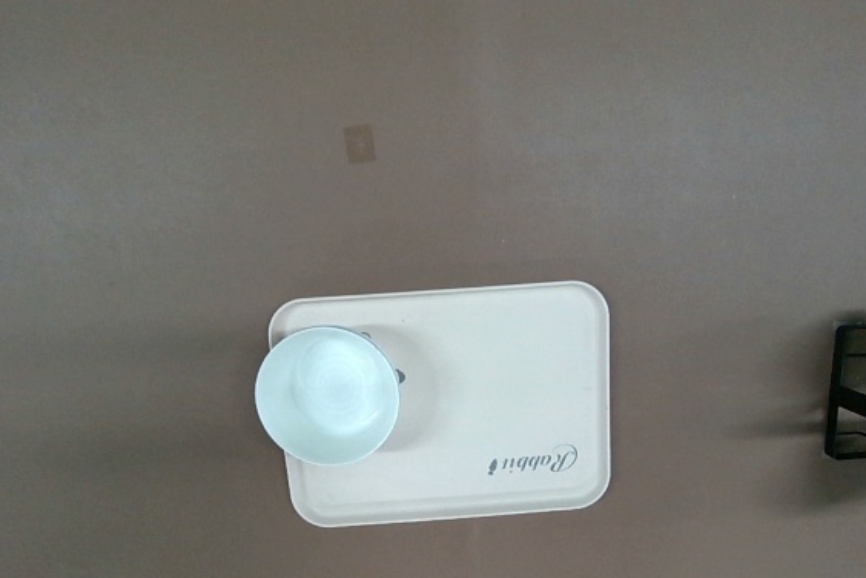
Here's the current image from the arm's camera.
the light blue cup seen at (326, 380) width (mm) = 118
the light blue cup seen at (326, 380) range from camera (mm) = 530
